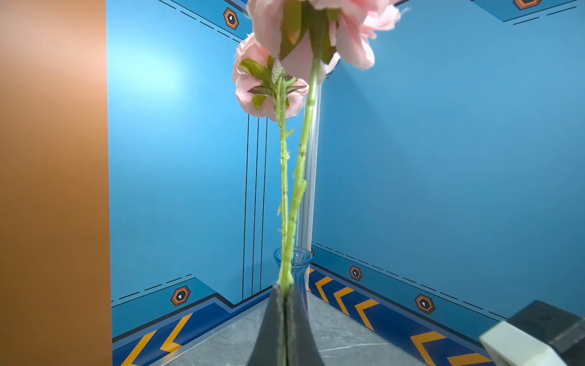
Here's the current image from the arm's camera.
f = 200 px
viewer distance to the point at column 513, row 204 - 17in
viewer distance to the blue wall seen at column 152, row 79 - 17in
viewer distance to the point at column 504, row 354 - 5in
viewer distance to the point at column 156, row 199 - 18in
